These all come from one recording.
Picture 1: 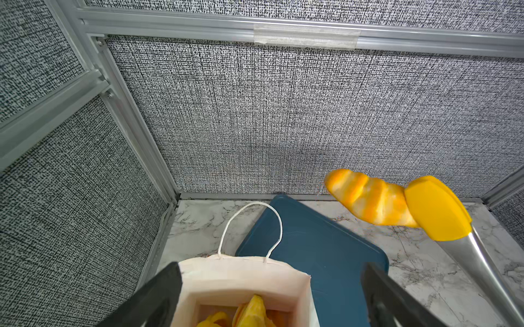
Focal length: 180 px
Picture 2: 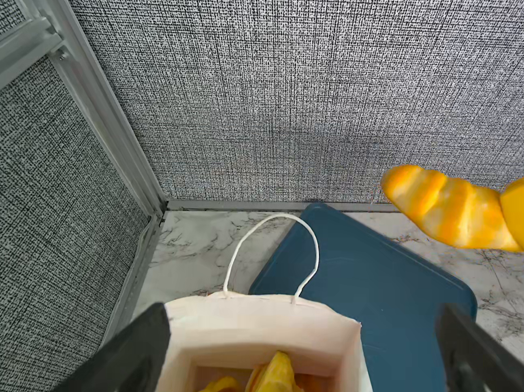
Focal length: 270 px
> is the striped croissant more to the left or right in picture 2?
Right
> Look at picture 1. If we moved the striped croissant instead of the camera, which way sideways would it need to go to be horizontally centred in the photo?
Left
